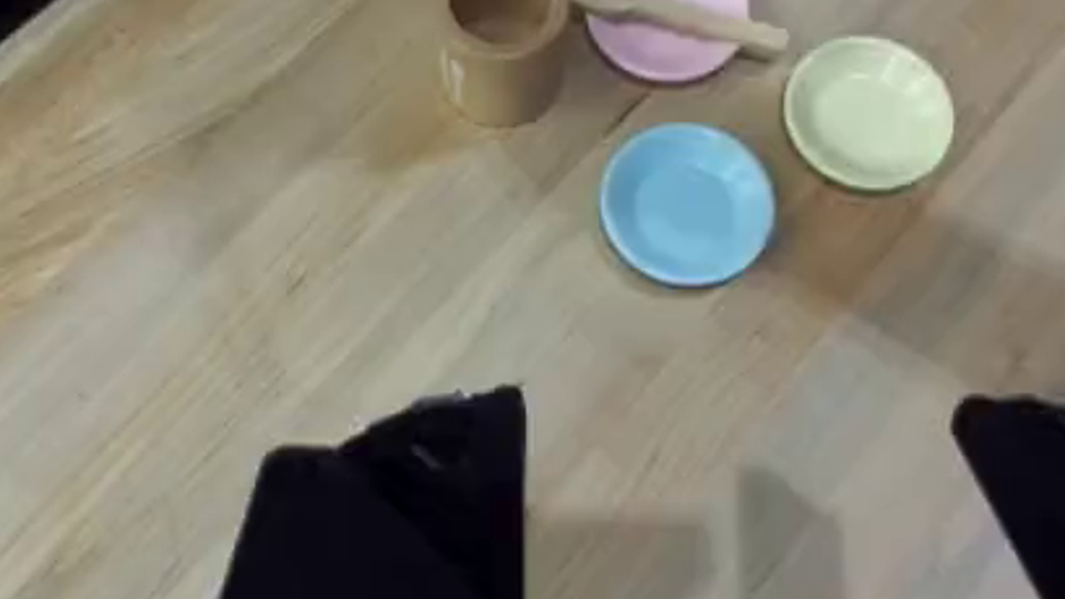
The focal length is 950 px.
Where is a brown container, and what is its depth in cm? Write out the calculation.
Pixel: (503, 3)
Opposite edges: (443, 35), (561, 35)
Size in pixels = 561 - 443 = 118 px
Actual size: about 4.9 cm
Depth = focal length * actual size / size in pixels = 950 * 4.9 / 118 = 39.4 cm
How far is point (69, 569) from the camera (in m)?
0.386
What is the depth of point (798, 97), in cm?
44.6
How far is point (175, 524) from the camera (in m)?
0.393
